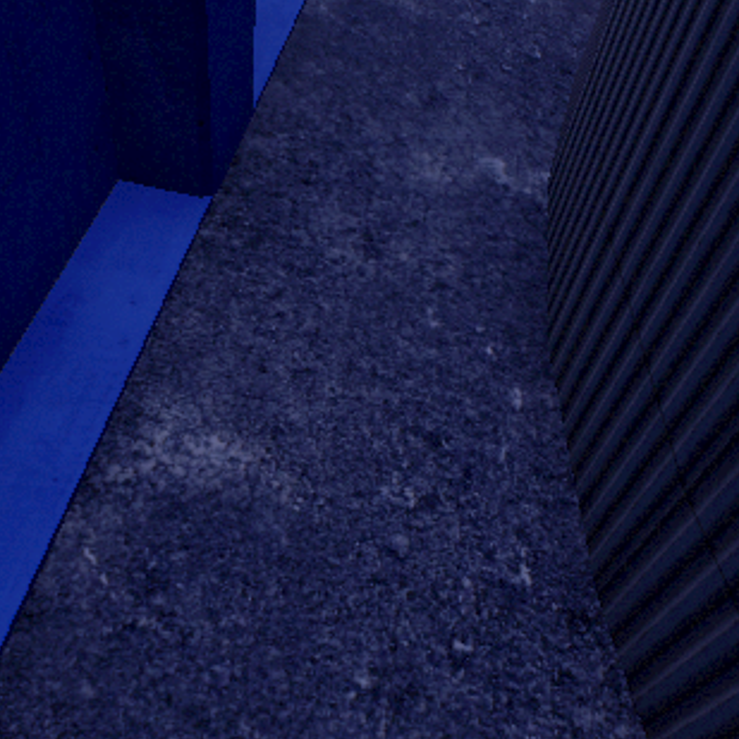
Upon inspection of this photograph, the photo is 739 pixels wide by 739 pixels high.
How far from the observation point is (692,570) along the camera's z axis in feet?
8.75

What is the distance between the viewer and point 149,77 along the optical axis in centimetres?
407

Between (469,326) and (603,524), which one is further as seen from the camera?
(469,326)

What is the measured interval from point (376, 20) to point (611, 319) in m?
4.00

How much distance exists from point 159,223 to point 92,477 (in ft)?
5.06

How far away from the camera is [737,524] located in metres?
2.38

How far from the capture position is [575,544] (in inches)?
141

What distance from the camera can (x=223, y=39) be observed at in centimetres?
416

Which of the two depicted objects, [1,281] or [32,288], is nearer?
[1,281]

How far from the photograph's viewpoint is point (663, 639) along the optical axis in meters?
2.90

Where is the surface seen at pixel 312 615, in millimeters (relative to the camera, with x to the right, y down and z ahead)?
(-202, 999, 3304)

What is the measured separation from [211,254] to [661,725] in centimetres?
323

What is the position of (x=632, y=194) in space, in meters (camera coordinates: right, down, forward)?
(1.18, -0.79, 3.24)

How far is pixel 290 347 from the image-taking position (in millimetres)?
4120

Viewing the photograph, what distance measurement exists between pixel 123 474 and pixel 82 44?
1991 mm

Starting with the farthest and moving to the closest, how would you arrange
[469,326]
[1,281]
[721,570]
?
1. [469,326]
2. [1,281]
3. [721,570]

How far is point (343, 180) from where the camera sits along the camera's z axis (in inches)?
196

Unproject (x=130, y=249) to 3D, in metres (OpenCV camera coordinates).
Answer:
(-1.21, -0.65, 4.34)

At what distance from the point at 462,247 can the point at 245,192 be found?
134 centimetres

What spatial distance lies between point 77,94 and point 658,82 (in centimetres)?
270

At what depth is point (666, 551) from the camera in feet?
9.29

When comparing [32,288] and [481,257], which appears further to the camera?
[481,257]

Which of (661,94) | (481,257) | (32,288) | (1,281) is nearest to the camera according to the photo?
(661,94)
